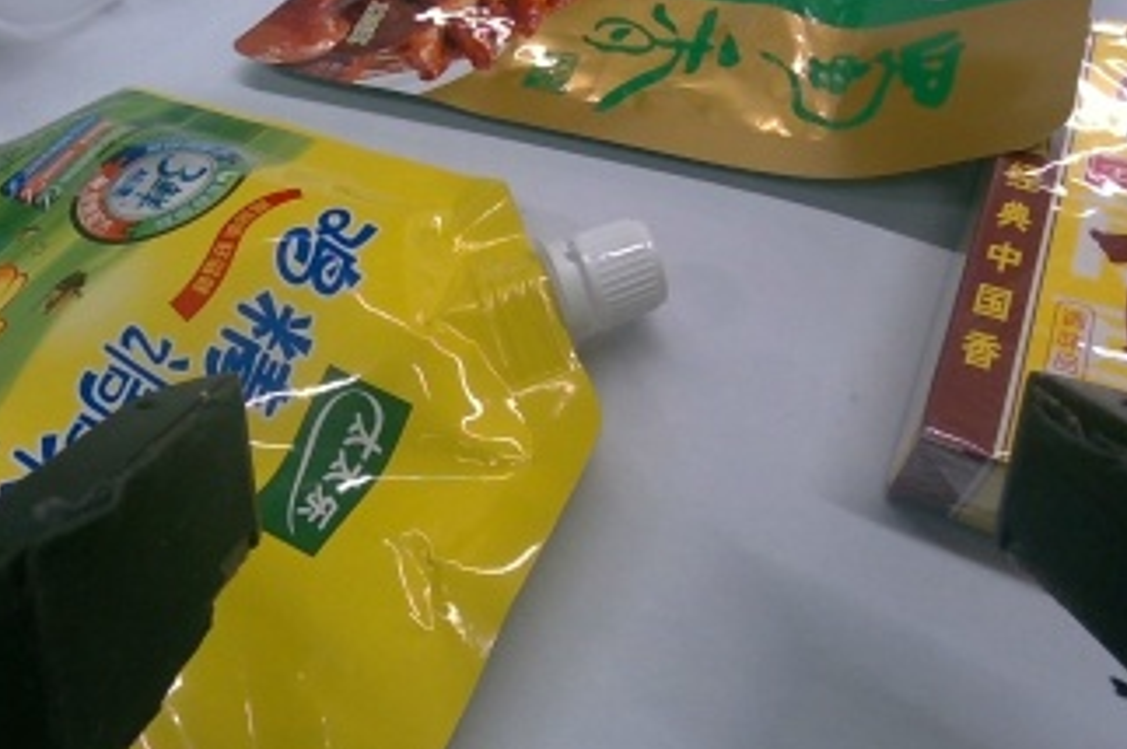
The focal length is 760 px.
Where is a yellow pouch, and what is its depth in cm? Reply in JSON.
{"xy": [166, 243], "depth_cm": 16.5}
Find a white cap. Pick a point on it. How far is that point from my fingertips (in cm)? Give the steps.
Where the fingertips would meet: at (618, 397), depth ≈ 11.2 cm
White cap: at (607, 278), depth ≈ 14.7 cm
Forward = object depth - fingertip depth = 14.7 - 11.2 = 3.5 cm
Right of the fingertips ≈ 0.1 cm
Down from the fingertips ≈ -2.1 cm
Straight-line distance = sqrt(forward^2 + right^2 + down^2) = sqrt(3.5^2 + 0.1^2 + (-2.1)^2) = 4.1 cm
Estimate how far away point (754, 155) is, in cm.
18.5
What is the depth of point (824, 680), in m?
0.125
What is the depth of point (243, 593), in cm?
12.9
